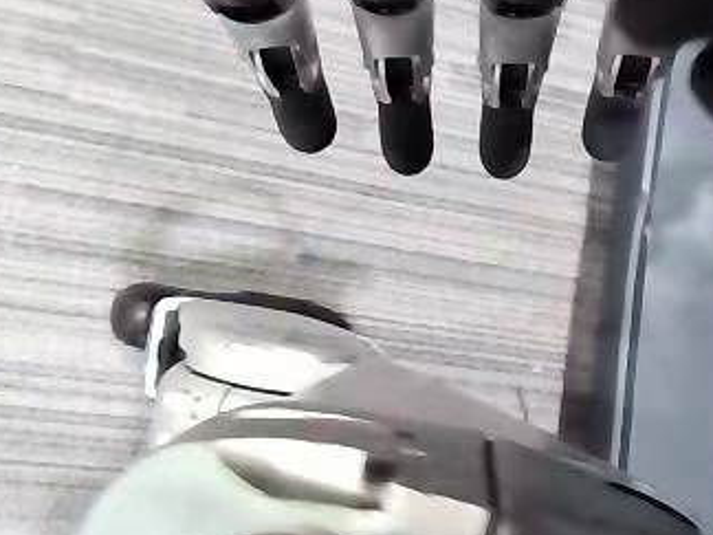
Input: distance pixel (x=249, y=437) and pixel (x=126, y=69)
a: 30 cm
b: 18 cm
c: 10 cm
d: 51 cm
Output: d: 51 cm
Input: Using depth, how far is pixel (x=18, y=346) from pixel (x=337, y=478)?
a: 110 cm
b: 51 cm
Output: b: 51 cm
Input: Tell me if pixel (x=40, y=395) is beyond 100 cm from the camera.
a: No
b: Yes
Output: a: No
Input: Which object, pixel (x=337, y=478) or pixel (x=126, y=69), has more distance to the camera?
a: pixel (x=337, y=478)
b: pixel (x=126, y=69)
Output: b: pixel (x=126, y=69)
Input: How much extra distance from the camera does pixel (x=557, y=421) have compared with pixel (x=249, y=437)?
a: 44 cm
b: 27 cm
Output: a: 44 cm
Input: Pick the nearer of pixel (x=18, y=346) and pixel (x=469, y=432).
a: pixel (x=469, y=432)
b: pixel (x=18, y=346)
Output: a: pixel (x=469, y=432)
